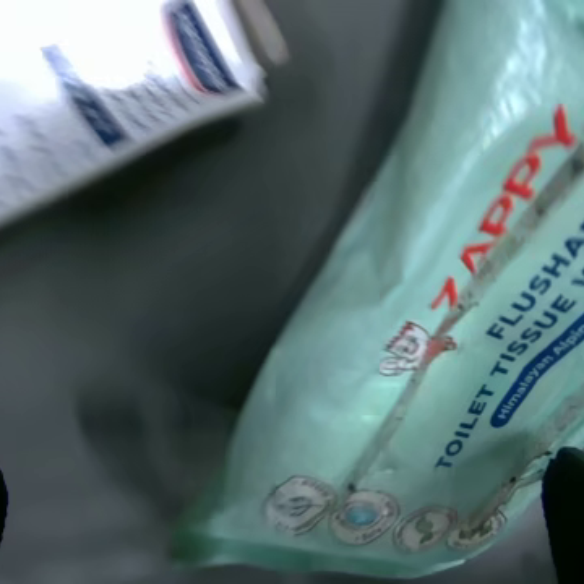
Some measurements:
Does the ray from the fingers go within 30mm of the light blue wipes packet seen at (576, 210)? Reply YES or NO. NO.
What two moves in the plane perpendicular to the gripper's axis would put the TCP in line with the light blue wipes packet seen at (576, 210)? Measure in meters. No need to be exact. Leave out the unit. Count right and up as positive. 0.05, 0.05
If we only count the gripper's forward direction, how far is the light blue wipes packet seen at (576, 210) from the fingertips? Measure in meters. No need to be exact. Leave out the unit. 0.01
